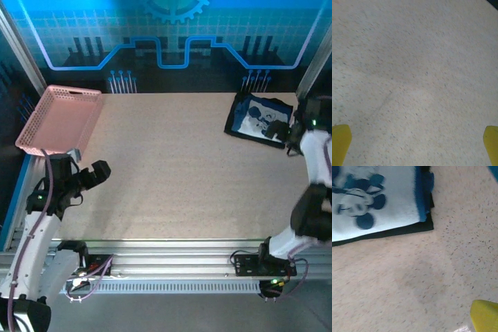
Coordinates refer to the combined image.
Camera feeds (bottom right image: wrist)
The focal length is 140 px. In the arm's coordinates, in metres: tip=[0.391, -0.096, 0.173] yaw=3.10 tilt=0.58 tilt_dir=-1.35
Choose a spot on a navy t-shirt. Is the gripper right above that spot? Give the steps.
Navy t-shirt: pixel (429, 224)
Where the gripper would land: (414, 283)
Offset right in the picture ≈ 0.026 m
Offset up in the picture ≈ 0.098 m
Picture right, in the arm's axes = (cos(yaw), sin(yaw)) = (cos(3.10), sin(3.10)) = (-0.999, 0.042)
Picture up, in the arm's axes = (-sin(yaw), cos(yaw)) = (-0.042, -0.999)
Move = offset right · picture right + offset up · picture up = 0.026 · (-0.999, 0.042) + 0.098 · (-0.042, -0.999) = (-0.030, -0.097) m
Target = tip + move = (0.391, -0.096) + (-0.030, -0.097) = (0.361, -0.193) m
Length of the move = √((-0.030)² + (-0.097)²) = 0.102 m
Lined up (within 0.02 m)? 0.102 ≥ 0.02, so no
